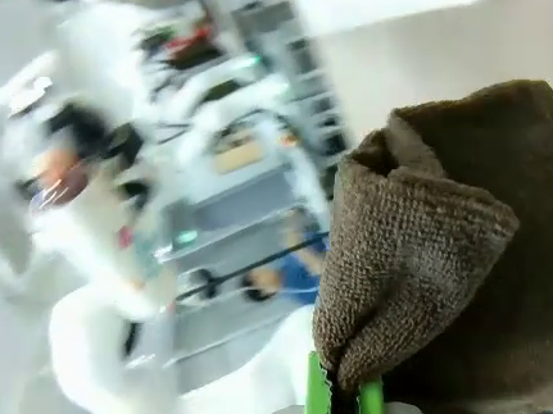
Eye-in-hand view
- Tell me the distance from the viewpoint to the point at (35, 321). Report lengths in cm. Roughly is fine.
- 243 centimetres.
- Give me the depth of the bunched cloth at (476, 282). Report lengths in cm. Roughly is fine.
- 10 centimetres.
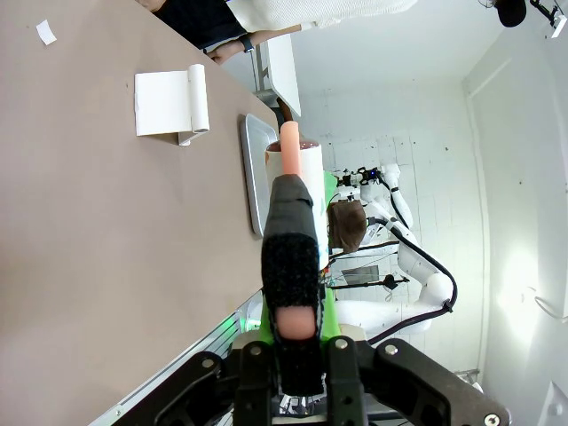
- Tell me the distance from the viewpoint to the point at (481, 379). Report lengths in cm. Roughly is fine.
- 363 centimetres.
- Give me the depth of the lint roller at (292, 231). Report lengths in cm. Roughly is fine.
- 9 centimetres.
